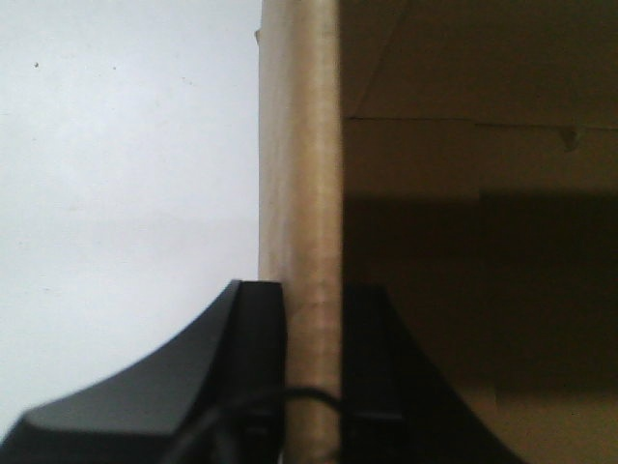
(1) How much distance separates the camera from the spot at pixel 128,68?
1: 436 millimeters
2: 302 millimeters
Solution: 1
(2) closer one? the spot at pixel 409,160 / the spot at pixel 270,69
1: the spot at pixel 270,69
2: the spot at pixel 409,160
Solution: 1
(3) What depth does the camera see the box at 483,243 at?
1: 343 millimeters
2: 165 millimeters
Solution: 1
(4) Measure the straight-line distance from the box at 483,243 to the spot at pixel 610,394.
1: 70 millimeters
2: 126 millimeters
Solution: 2
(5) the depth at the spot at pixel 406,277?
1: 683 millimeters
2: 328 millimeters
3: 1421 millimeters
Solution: 2
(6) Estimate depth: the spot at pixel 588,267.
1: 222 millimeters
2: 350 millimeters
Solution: 2
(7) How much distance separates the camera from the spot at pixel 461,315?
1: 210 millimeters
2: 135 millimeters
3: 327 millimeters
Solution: 3
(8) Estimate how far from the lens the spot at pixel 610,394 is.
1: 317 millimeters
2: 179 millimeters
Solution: 1
